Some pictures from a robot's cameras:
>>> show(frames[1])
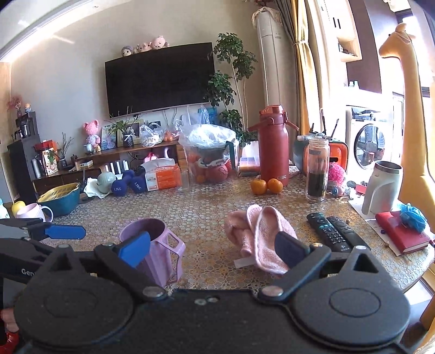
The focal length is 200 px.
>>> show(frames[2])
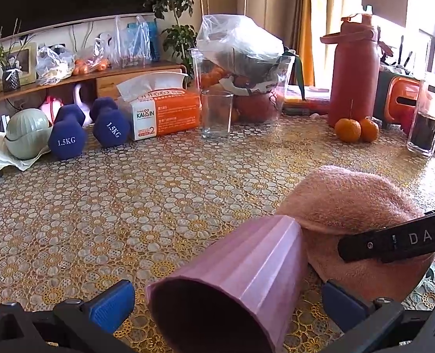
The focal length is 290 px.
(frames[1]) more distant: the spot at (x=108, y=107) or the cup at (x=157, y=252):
the spot at (x=108, y=107)
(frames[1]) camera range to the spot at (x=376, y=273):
0.2 ft
